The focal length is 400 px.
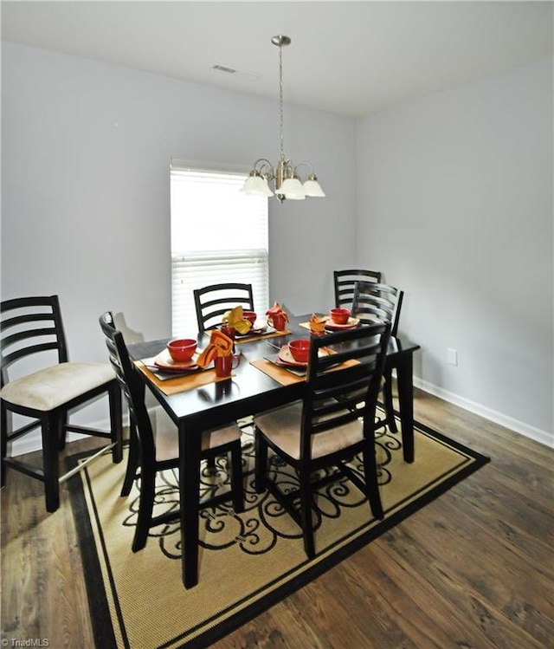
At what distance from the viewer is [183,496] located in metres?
1.60

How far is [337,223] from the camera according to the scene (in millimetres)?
3984

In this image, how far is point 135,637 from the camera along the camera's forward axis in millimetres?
1479

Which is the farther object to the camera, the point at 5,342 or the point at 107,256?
the point at 107,256

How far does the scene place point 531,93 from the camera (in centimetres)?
267

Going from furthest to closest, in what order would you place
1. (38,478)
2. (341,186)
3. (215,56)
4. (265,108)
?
1. (341,186)
2. (265,108)
3. (215,56)
4. (38,478)

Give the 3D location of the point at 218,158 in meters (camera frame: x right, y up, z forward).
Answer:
(-0.46, 1.32, 3.15)

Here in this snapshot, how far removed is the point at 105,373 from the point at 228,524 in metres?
1.15

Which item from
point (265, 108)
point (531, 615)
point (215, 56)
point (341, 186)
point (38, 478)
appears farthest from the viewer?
point (341, 186)

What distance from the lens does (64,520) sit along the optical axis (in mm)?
2061

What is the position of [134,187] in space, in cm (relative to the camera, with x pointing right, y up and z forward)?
(-102, 98, 285)

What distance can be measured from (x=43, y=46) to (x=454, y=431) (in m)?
3.72

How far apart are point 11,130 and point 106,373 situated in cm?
159

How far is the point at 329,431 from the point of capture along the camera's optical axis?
193 cm

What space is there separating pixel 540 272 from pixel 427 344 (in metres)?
1.12

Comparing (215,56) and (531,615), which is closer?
(531,615)

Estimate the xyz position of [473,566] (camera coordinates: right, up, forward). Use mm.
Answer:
(883, -1083, 1782)

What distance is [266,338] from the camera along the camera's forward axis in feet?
8.14

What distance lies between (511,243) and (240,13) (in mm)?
2298

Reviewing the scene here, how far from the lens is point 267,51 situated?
8.07 ft

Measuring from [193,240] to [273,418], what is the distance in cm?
173

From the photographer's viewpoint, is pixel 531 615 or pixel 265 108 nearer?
pixel 531 615

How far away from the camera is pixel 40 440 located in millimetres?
2738
